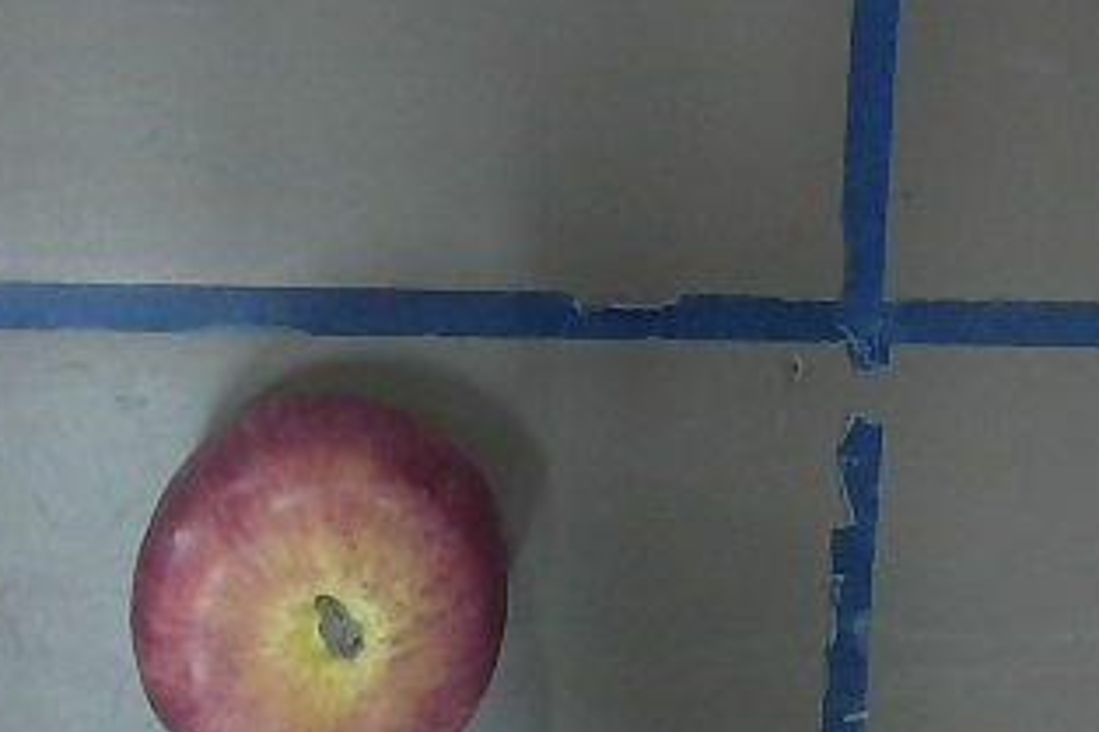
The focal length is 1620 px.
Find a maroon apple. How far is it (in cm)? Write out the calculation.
Location: (320, 604)
Endpoints: (140, 548), (497, 637)
Size in the image = sqrt((497 - 140)^2 + (637 - 548)^2) = 368 px
Actual size: about 6.8 cm
Depth = focal length * actual size / size in the image = 1620 * 6.8 / 368 = 29.9 cm
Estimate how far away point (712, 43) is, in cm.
33.9
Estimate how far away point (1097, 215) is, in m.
0.351
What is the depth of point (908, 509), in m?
0.363
